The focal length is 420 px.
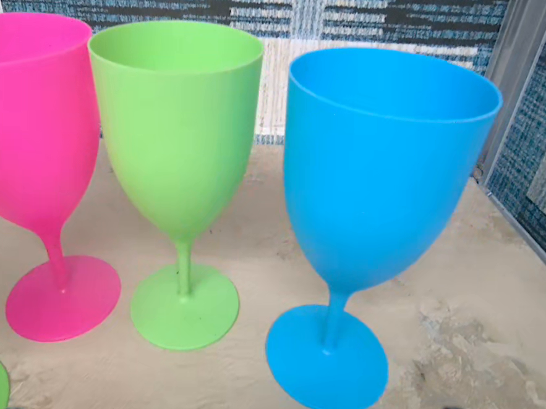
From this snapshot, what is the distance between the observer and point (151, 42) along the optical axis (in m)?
0.224

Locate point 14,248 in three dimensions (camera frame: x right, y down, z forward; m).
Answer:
(-0.205, 0.033, 0.312)

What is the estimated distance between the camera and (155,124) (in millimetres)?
171

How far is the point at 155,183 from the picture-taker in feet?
0.624

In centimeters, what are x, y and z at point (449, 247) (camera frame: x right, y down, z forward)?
(14.6, 3.4, 37.1)

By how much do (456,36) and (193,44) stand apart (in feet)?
1.218

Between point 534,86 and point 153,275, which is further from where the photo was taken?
point 534,86

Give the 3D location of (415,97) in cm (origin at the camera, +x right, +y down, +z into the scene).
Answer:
(6.8, -4.9, 21.2)

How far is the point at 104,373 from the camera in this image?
23.9cm

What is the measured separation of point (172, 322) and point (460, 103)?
0.203 meters

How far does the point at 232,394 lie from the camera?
239mm

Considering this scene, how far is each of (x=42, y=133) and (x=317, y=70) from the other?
0.130 m

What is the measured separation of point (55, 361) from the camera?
240mm

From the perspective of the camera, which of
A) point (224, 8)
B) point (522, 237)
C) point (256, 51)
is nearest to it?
point (256, 51)

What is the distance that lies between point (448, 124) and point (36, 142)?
169mm

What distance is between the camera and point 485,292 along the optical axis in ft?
1.092

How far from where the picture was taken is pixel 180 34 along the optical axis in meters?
0.229

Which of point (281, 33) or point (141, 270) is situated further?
point (281, 33)

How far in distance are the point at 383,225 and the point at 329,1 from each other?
1.197 feet

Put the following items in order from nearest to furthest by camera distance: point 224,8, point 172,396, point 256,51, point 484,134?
point 484,134
point 256,51
point 172,396
point 224,8

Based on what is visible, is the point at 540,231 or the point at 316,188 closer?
the point at 316,188

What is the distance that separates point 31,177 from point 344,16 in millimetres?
388

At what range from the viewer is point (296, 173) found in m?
0.180
